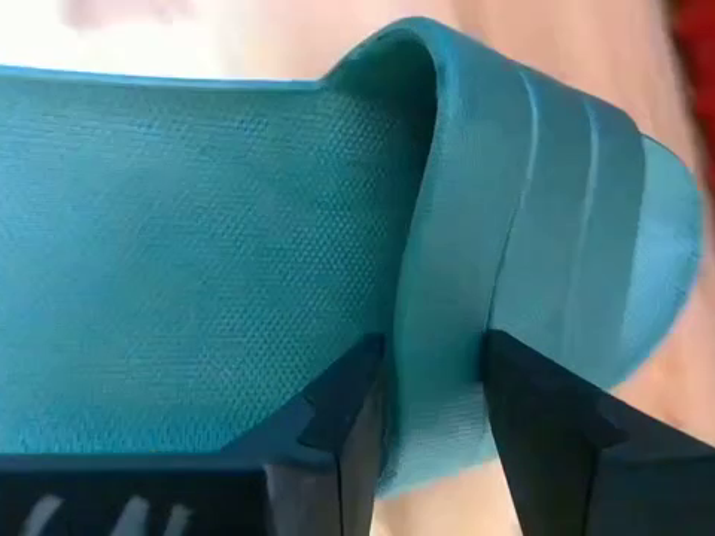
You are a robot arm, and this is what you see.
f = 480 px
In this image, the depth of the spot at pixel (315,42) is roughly 5.6 inches.
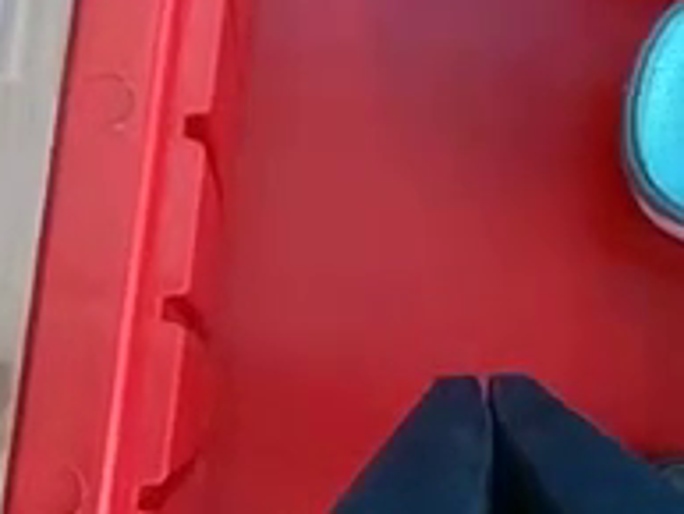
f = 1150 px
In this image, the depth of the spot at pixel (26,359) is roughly 7.4 inches.
